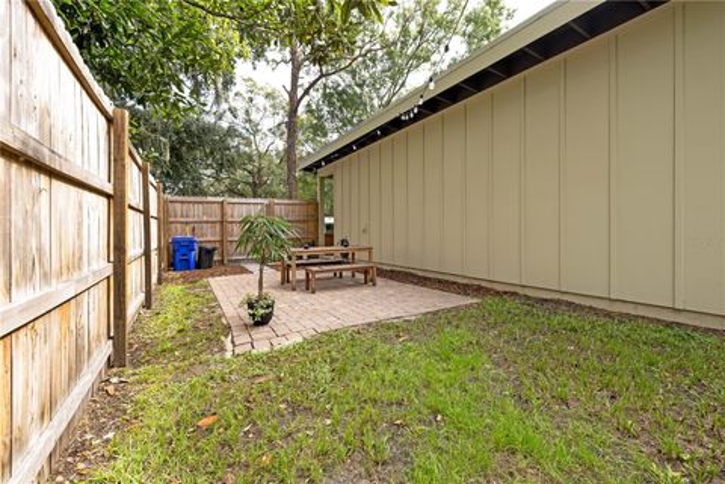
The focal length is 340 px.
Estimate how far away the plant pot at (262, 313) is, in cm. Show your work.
Edge pixels: (247, 309), (274, 309)
True size ≈ 30.5 cm
Size in the image = 274 − 247 = 27 px
Distance = focal length × true size / size in the image = 340 × 30.5 / 27 = 384.1 cm
